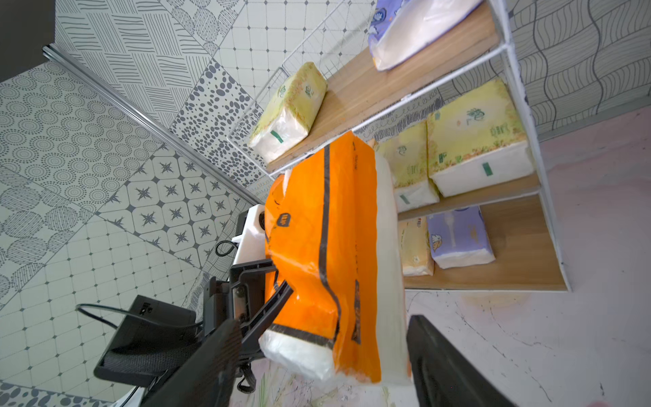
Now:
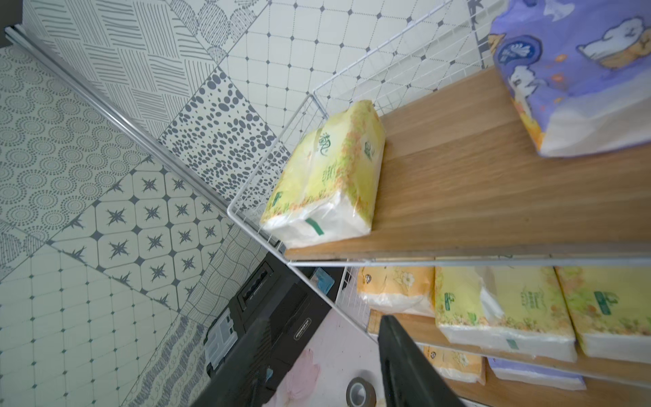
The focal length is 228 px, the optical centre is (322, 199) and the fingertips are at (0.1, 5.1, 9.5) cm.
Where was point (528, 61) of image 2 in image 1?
[377, 23]
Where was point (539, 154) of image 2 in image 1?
[377, 70]
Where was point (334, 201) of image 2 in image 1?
[283, 115]
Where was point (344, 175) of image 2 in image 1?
[287, 100]
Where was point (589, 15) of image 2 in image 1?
out of view
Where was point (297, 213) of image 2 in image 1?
[266, 129]
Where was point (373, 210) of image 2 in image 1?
[311, 123]
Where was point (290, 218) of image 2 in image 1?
[262, 134]
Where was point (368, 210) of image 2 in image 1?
[305, 121]
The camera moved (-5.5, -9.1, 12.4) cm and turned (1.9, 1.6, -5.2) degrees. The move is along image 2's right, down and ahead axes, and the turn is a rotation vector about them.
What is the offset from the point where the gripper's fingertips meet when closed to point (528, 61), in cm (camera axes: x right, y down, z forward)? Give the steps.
Match in image 1: (377, 23)
Lens distortion: small
Corrected for the turn = (377, 23) rotated by (-1.9, -1.6, 5.2) degrees = (384, 41)
Disparity in x = 384 - 528 = -144 px
Pixels from centre = 384 - 322 = 62 px
Depth = (focal length * move right - pixels from centre * move ahead) / disparity = (228 * (-5.5) - 62 * 12.4) / (-144) = (-1254 - 768.8) / (-144) = -2022.8 / (-144) = 14.0 cm
Right of the camera ≈ 12.7 cm
Down from the camera ≈ -7.9 cm
From the fingertips = (right, down, depth) - fingertips = (12.7, -7.9, 14.0) - (0.1, 5.1, 9.5) = (12.6, -13.0, 4.5) cm
If I closed now, would that point be between the fingertips? no
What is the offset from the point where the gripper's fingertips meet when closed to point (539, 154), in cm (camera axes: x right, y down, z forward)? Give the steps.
Match in image 1: (377, 70)
Lens distortion: small
Corrected for the turn = (377, 70) rotated by (-1.9, -1.6, 5.2) degrees = (380, 86)
Disparity in x = 380 - 539 = -159 px
Pixels from centre = 380 - 322 = 58 px
Depth = (focal length * move right - pixels from centre * move ahead) / disparity = (228 * (-5.5) - 58 * 12.4) / (-159) = (-1254 - 719.2) / (-159) = -1973.2 / (-159) = 12.4 cm
Right of the camera ≈ 11.9 cm
Down from the camera ≈ -2.3 cm
From the fingertips = (right, down, depth) - fingertips = (11.9, -2.3, 12.4) - (0.1, 5.1, 9.5) = (11.8, -7.4, 2.9) cm
If I closed now, would that point be between the fingertips? no
